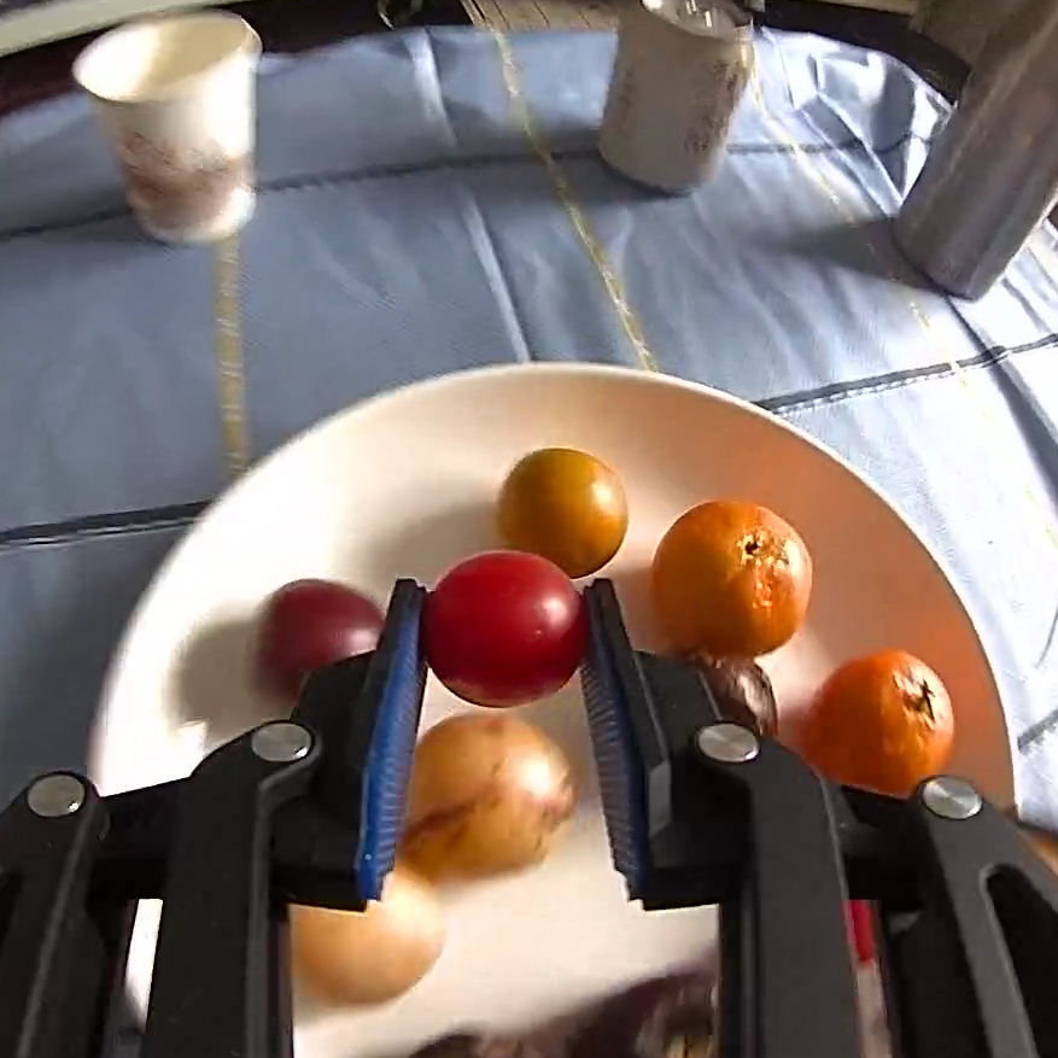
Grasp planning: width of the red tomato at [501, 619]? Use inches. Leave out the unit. 1.0
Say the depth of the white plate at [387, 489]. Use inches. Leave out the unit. 8.5
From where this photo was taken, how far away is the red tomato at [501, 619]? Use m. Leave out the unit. 0.109
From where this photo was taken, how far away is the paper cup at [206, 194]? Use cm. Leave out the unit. 28.2
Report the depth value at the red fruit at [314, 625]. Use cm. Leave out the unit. 16.9
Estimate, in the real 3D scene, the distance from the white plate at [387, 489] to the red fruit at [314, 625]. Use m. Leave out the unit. 0.057
